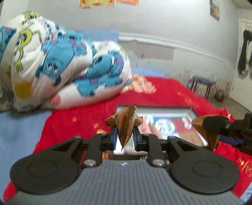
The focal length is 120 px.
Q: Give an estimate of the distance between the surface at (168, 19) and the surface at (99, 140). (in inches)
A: 61.6 in
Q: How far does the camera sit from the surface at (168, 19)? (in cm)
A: 112.0 cm
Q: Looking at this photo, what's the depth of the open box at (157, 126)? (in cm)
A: 38.7 cm
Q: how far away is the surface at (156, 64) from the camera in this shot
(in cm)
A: 135.5 cm
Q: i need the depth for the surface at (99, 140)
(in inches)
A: 3.5 in
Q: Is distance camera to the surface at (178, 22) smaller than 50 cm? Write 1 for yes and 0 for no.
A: 0
